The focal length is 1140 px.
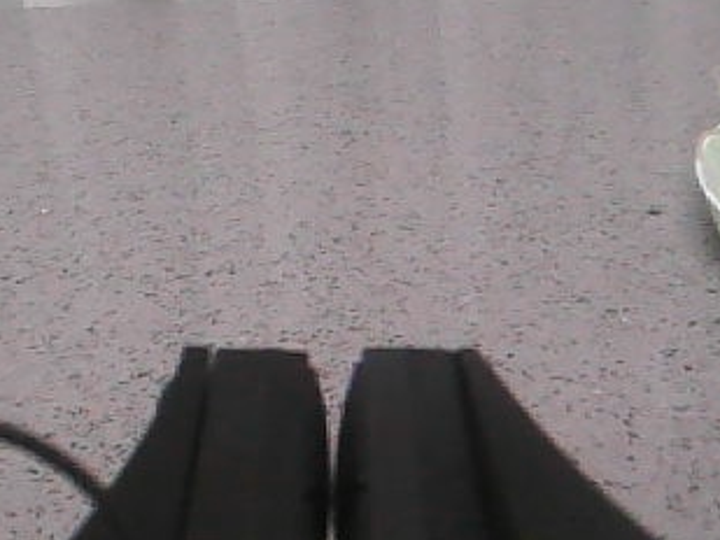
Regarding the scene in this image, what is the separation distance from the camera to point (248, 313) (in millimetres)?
338

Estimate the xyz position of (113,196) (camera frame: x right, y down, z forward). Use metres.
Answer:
(-0.092, -0.027, 0.425)

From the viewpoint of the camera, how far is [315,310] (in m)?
0.34

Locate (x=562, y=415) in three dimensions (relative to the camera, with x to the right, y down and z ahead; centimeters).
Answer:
(5.0, 3.5, 28.6)

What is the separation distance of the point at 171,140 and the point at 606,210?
187 millimetres

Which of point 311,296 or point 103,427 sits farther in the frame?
point 311,296

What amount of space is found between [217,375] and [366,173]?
0.33 meters

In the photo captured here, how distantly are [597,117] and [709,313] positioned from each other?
168 mm

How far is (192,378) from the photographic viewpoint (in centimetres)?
11.0

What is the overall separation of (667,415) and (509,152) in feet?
0.59

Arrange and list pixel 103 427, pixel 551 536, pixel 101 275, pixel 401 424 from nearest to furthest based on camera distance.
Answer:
pixel 551 536 < pixel 401 424 < pixel 103 427 < pixel 101 275

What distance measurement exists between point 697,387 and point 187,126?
0.881 feet

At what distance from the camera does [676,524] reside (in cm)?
24.9

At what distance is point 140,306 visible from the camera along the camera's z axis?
345 mm

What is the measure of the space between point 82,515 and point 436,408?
0.17m

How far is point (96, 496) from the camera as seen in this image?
9.4 centimetres

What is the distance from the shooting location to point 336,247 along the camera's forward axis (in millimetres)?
375

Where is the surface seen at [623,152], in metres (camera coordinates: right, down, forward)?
(0.101, -0.045, 0.441)

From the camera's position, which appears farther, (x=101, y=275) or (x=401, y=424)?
(x=101, y=275)

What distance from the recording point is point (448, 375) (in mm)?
113

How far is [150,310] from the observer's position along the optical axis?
34.2 centimetres

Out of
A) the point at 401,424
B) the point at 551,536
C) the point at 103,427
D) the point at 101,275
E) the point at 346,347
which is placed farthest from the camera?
the point at 101,275

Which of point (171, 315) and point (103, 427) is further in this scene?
point (171, 315)
